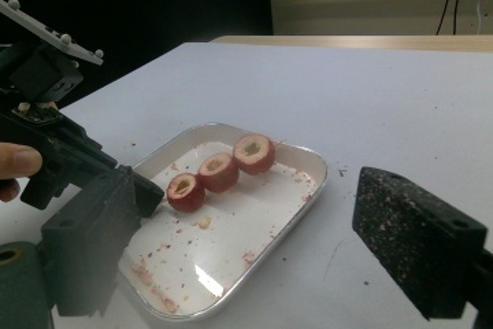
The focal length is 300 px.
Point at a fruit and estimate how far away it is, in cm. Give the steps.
Location: (218, 173)
Edges: (201, 181), (235, 164)
Apparent size = sqrt((235 - 201)^2 + (181 - 164)^2) = 38 px
Actual size: about 2.8 cm
Depth = focal length * actual size / apparent size = 300 * 2.8 / 38 = 22.1 cm
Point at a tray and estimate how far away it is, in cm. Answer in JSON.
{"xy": [195, 252], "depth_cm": 19.2}
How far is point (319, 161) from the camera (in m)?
0.207
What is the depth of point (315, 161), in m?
0.212
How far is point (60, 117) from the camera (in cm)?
22.3
